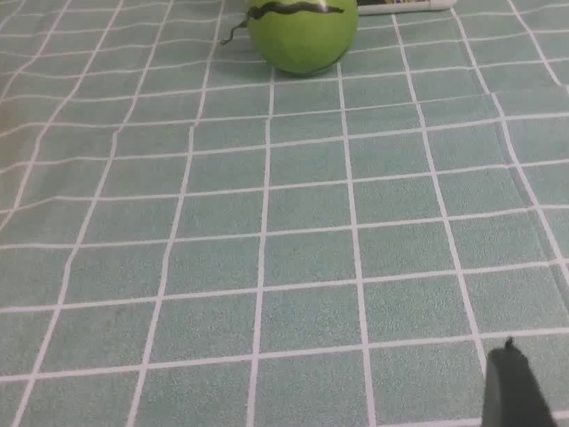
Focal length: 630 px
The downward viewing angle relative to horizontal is 38 deg.
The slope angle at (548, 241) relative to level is 0 deg.
